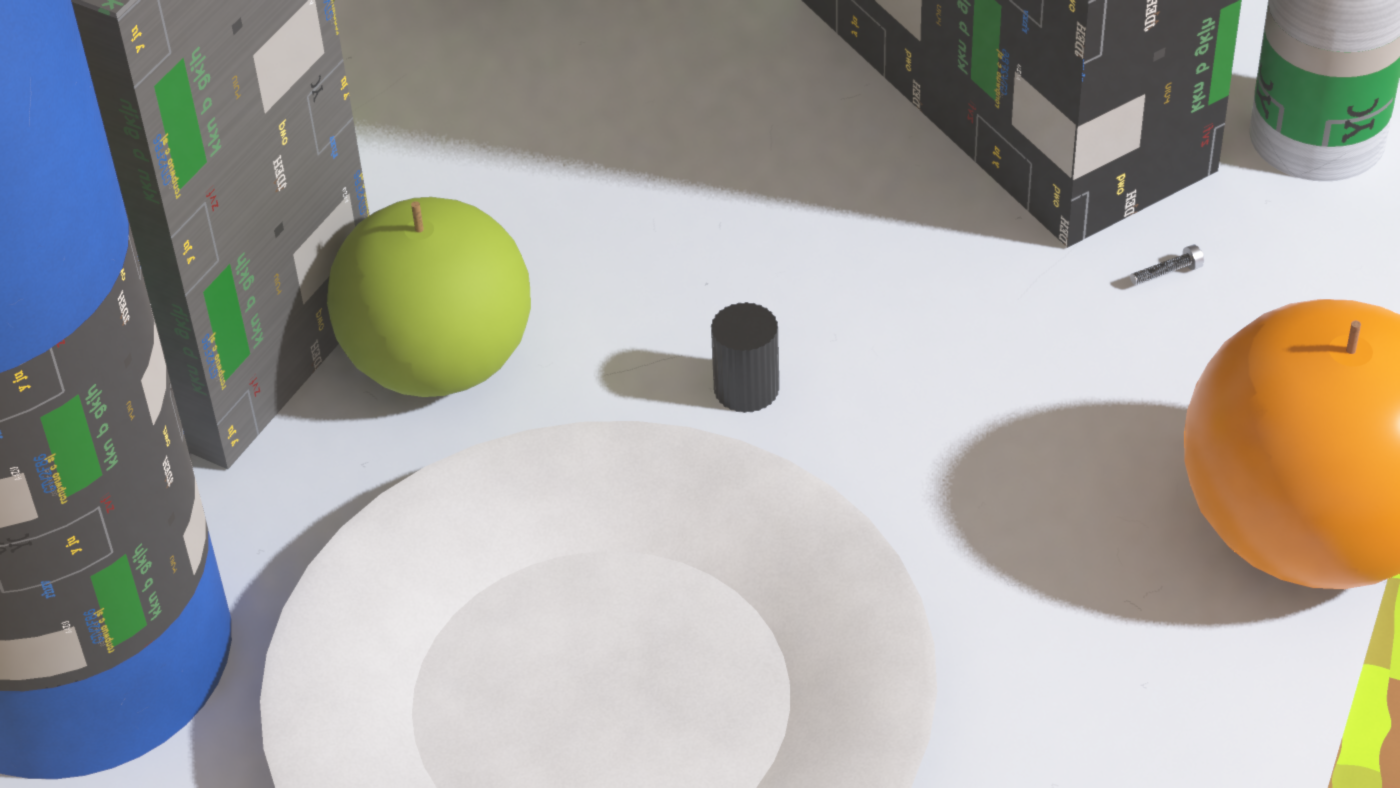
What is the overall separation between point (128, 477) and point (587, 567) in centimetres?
15.0

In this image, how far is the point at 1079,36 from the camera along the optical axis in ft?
2.66

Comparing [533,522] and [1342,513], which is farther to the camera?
[533,522]

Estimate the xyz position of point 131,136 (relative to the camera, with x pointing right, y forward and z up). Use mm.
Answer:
(-148, 727, 67)

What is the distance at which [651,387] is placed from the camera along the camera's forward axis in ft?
2.75

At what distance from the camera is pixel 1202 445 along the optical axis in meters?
0.75

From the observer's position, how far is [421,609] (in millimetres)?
776

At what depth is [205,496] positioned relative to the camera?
0.82m

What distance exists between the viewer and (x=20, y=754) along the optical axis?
2.434ft

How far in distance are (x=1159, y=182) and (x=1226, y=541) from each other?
0.16m

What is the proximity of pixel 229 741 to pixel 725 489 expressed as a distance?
0.15 m

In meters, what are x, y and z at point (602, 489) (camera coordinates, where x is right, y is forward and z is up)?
(-0.028, 0.798, -0.027)

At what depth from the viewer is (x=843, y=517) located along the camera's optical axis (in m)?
0.78

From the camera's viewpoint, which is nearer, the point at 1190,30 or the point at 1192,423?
the point at 1192,423

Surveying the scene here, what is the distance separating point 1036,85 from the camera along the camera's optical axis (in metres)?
0.84

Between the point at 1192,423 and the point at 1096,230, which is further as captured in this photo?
the point at 1096,230

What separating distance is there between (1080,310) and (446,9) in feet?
0.83
